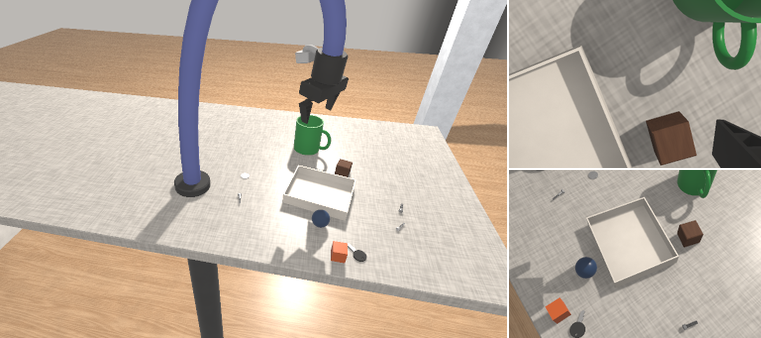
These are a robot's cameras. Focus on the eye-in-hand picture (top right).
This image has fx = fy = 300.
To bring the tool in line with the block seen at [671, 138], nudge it right.
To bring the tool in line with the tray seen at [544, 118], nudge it left.
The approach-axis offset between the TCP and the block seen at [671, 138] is 5.3 in.
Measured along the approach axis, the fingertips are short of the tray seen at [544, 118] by 6.6 in.
